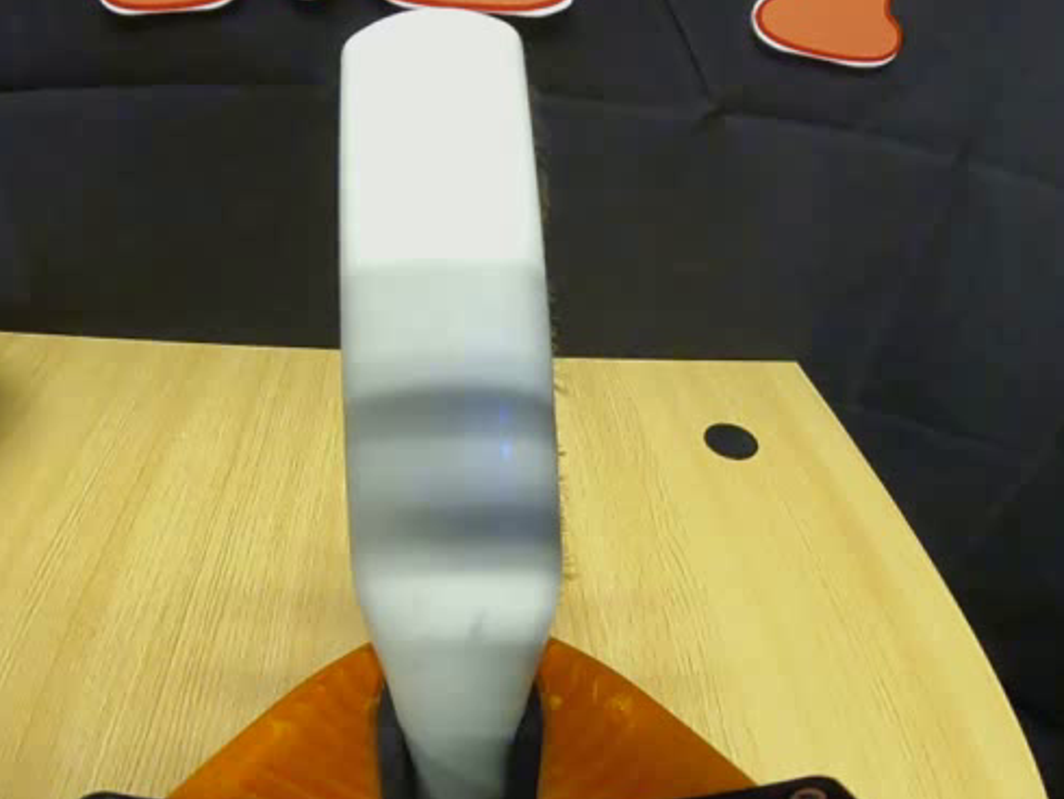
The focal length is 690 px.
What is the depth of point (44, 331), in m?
0.610
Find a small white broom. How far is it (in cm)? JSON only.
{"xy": [441, 354], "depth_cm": 10.6}
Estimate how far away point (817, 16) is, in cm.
43.9
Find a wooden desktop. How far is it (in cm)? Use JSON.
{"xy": [127, 572], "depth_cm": 36.5}
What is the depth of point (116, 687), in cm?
29.1
